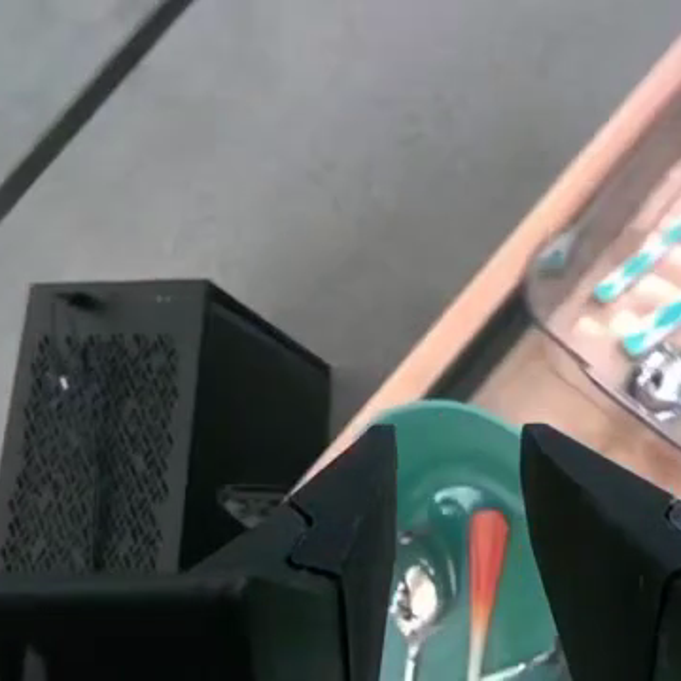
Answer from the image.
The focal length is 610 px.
The orange-handled spoon near (487, 523): how do the jaws need to move on all three axes to get there, in mm? Answer: right: 36 millimeters, then down: 155 millimeters, then forward: 193 millimeters
